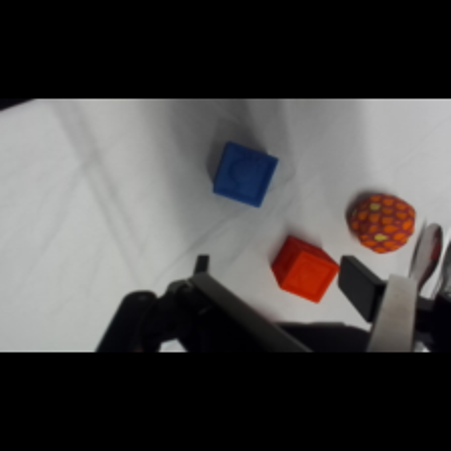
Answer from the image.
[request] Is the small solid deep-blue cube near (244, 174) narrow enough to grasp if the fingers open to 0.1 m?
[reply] Yes
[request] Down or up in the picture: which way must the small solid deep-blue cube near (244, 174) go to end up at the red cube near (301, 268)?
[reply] Down
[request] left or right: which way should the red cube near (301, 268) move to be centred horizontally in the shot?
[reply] Left
